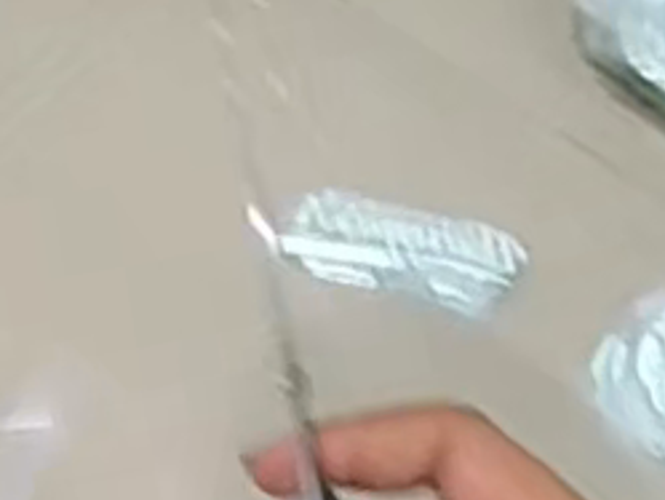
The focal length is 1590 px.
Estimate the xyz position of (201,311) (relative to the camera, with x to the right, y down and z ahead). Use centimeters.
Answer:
(-6.2, 2.9, 75.1)

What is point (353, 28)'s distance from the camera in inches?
33.88

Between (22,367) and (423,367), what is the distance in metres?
0.188

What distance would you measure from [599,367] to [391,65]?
20.9 centimetres

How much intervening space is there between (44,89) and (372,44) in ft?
0.580

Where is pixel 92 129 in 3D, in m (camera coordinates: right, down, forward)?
(-0.125, -0.063, 0.821)

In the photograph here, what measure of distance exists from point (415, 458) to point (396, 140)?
470 mm

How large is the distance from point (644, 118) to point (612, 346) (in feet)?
0.469

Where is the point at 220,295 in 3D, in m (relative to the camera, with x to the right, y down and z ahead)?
(-0.054, 0.022, 0.757)

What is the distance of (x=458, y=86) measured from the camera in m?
0.846

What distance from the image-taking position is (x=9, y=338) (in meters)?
0.752

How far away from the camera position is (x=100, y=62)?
0.837m

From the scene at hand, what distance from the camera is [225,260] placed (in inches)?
30.23

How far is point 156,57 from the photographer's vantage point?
837mm

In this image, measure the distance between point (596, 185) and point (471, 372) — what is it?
0.143 meters

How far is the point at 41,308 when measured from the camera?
0.761m

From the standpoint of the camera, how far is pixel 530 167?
2.686 feet

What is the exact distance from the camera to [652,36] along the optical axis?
790 mm
